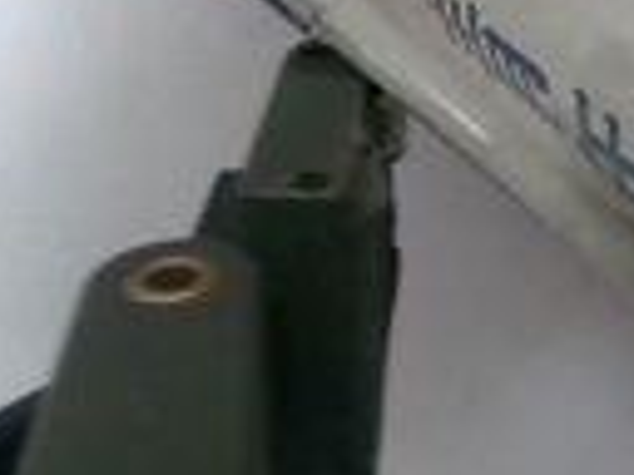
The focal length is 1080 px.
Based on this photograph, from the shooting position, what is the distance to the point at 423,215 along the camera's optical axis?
20.9 centimetres

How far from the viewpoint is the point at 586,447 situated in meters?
0.184

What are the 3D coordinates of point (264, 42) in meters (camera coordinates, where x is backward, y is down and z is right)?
(-0.234, -0.043, -0.011)

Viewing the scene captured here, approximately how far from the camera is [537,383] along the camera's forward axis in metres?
0.190

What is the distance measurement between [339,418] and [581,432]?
11.1cm

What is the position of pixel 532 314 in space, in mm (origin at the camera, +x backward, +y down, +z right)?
(-197, 14, 40)

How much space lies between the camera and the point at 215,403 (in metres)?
0.066

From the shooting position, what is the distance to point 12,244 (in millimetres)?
214

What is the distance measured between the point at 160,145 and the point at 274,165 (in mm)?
141

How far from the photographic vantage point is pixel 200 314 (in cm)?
7.3

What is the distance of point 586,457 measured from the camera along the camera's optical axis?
18.3 centimetres

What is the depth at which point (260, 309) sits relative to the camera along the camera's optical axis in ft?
0.245

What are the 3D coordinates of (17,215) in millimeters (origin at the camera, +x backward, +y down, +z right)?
(-218, -5, -57)

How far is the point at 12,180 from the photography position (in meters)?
0.221
